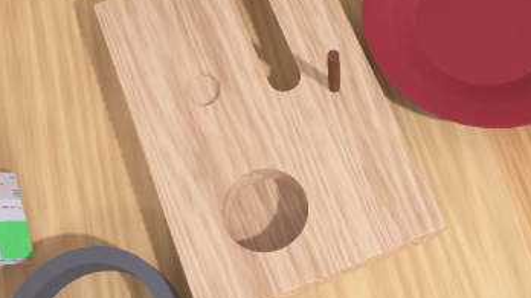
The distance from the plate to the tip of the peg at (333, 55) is 0.040m.
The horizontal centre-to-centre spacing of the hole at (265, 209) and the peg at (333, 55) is 0.081m.
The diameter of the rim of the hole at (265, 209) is 0.047m.
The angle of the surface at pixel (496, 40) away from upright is 90°.
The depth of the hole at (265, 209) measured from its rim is 0.021m.
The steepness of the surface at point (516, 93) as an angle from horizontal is 26°.
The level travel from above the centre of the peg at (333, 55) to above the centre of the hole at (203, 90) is 0.076m.
